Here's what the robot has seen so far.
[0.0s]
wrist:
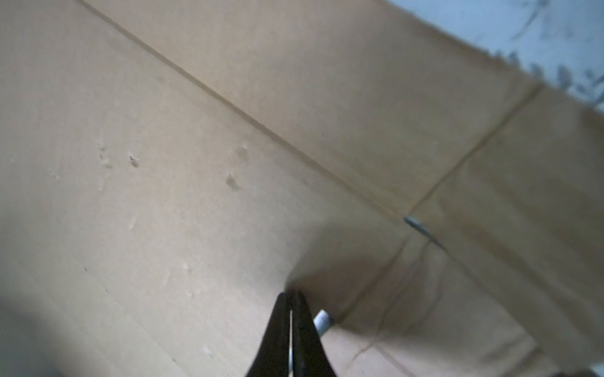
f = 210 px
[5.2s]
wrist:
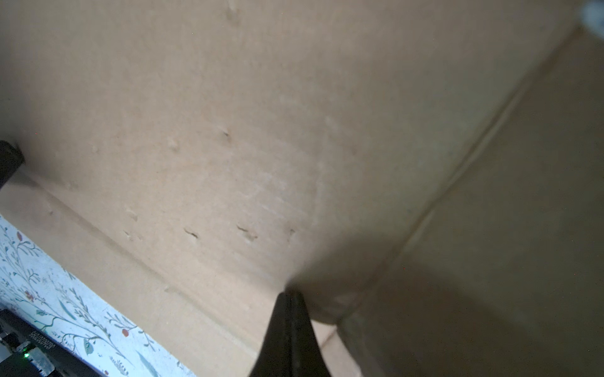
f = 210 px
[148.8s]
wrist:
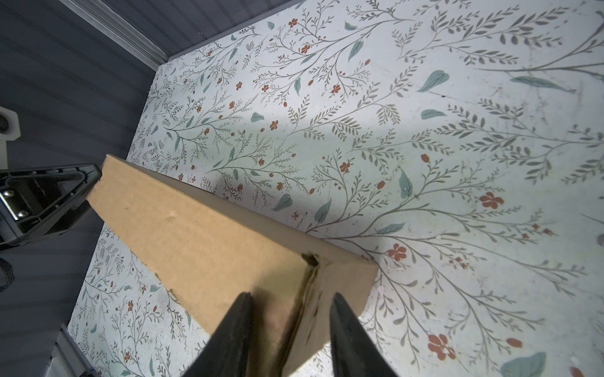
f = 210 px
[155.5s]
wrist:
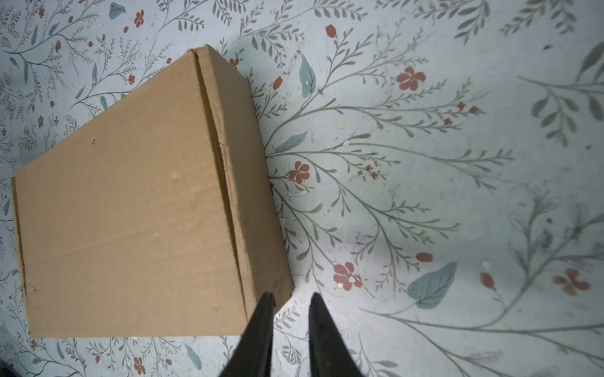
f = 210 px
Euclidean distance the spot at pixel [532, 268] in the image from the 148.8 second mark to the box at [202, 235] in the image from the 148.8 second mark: 9.7 inches
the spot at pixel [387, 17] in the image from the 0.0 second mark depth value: 2.9 inches
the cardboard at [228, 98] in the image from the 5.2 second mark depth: 2.8 inches
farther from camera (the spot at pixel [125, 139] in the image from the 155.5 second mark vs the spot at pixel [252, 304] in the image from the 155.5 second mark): The spot at pixel [125, 139] in the image from the 155.5 second mark
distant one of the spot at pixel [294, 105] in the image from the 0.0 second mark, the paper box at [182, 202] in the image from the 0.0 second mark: The paper box at [182, 202] in the image from the 0.0 second mark
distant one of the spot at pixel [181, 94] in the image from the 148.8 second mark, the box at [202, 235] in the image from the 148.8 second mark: The spot at pixel [181, 94] in the image from the 148.8 second mark
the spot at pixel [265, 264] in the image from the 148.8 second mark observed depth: 3.9 inches
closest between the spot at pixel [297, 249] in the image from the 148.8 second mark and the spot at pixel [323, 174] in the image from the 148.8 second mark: The spot at pixel [297, 249] in the image from the 148.8 second mark
